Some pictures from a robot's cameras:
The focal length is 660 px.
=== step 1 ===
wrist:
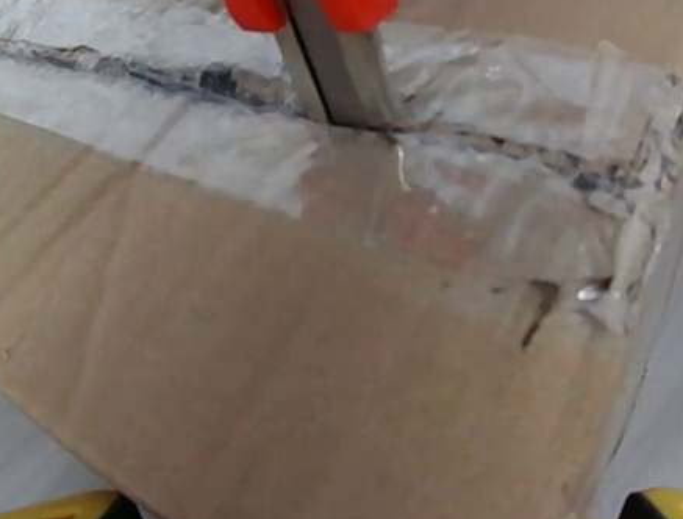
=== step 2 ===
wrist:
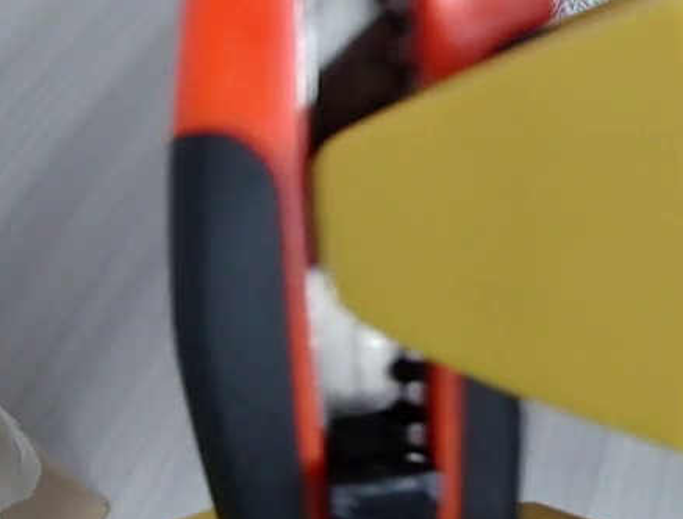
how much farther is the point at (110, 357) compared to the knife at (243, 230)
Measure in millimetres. 247
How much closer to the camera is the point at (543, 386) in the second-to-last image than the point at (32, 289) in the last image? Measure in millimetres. 225
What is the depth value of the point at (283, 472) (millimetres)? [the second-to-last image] 86
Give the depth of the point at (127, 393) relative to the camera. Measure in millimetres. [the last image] 296
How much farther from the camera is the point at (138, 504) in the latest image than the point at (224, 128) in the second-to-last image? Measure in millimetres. 151
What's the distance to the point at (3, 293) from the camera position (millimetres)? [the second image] 304
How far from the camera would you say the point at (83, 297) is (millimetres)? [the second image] 313
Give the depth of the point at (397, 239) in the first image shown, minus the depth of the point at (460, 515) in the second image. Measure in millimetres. 39
